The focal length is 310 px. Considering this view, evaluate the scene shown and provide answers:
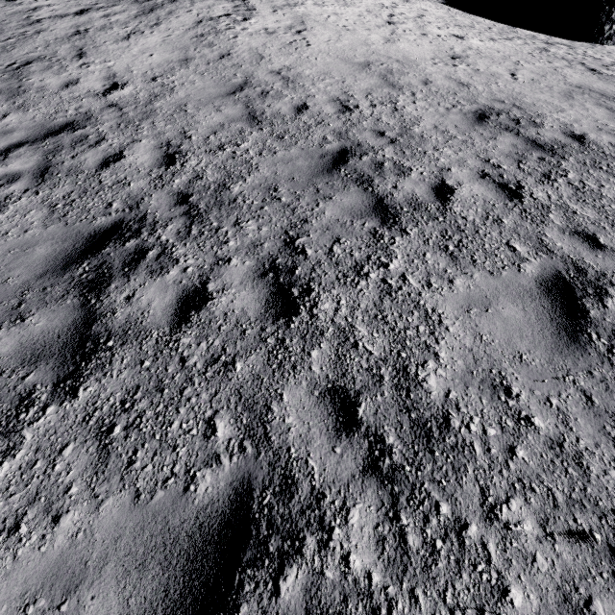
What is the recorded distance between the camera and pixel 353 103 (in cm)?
723

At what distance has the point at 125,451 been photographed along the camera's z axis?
2441 mm

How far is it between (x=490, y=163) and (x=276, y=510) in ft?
20.4

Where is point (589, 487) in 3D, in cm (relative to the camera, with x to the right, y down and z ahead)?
(205, 131, 224)

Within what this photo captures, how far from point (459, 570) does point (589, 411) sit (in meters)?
1.75

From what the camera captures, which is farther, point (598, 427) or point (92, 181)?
point (92, 181)

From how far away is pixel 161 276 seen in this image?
147 inches

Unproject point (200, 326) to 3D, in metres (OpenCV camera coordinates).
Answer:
(-1.12, 0.20, 3.22)

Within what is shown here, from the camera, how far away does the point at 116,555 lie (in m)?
2.02

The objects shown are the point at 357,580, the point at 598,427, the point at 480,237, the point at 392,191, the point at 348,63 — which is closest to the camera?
the point at 357,580

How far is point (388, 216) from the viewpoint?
440cm

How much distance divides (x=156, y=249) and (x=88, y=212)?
1610 mm

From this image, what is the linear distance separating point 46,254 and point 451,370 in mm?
5095

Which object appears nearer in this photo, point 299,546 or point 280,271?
point 299,546

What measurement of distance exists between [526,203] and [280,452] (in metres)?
4.95

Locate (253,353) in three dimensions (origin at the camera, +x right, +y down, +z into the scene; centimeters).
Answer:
(-53, 44, 299)

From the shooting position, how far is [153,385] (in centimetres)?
280

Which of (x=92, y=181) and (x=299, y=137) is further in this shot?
(x=299, y=137)

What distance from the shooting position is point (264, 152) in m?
5.81

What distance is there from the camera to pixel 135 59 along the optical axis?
28.0 ft

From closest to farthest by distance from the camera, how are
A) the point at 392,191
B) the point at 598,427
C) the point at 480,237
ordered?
the point at 598,427
the point at 480,237
the point at 392,191

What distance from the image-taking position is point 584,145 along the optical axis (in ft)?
20.0

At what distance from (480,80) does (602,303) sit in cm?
901
